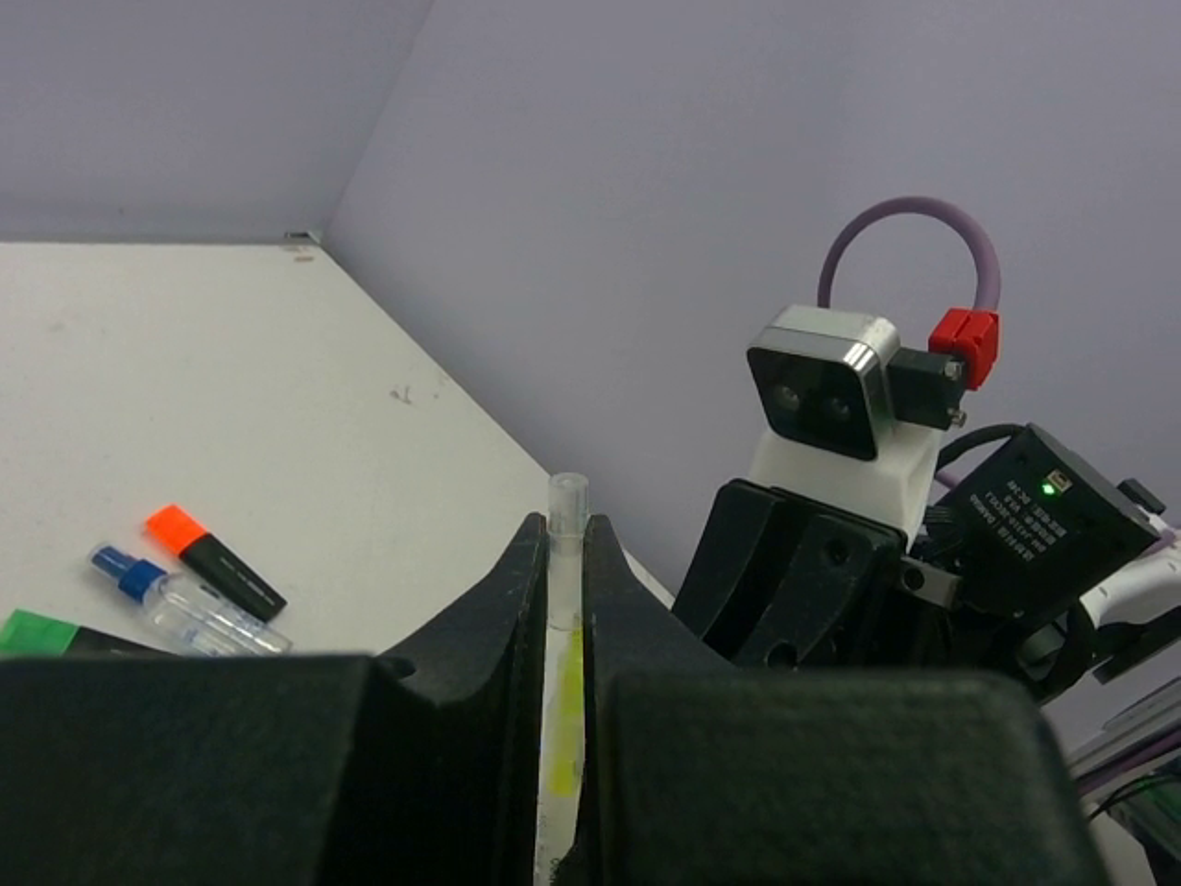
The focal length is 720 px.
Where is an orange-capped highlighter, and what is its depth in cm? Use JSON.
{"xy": [213, 560], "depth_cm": 48.0}
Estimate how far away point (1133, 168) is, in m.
0.578
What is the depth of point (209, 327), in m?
0.667
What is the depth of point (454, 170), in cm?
84.8
